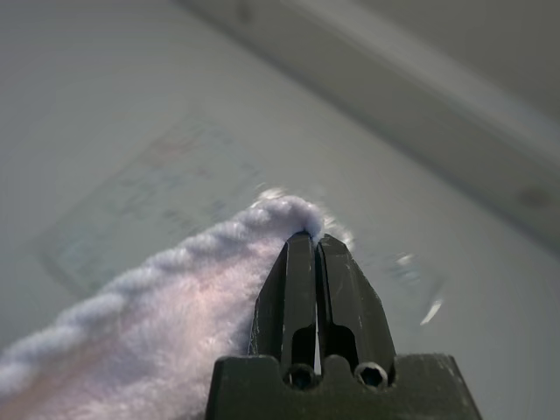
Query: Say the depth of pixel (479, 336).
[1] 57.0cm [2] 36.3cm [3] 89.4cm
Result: 3
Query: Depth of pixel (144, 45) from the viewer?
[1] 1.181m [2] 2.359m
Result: 1
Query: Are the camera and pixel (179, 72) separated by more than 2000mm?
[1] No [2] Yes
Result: 1
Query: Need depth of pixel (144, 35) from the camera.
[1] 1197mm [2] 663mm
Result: 1
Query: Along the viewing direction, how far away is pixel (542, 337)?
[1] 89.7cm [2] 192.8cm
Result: 1
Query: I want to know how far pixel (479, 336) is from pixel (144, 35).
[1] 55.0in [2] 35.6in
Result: 1
